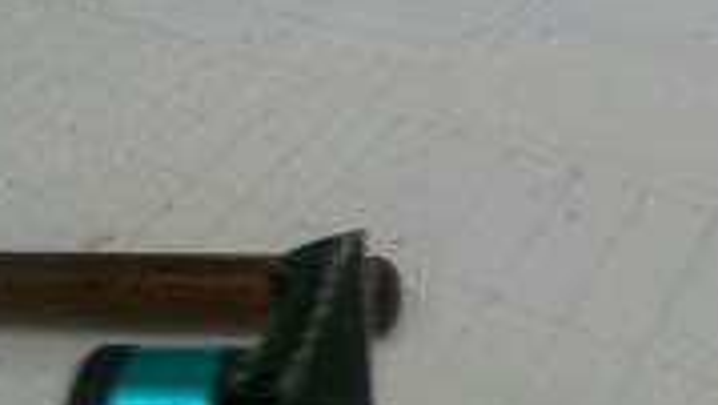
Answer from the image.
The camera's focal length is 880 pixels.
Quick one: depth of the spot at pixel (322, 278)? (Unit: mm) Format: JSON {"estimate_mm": 91}
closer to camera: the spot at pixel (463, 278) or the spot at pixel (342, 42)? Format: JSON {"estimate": "spot at pixel (463, 278)"}
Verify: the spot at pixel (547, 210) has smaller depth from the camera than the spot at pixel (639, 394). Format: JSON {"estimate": false}
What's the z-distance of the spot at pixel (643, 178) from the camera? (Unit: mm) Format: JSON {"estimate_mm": 222}
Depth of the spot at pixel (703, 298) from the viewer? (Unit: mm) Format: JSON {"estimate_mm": 190}
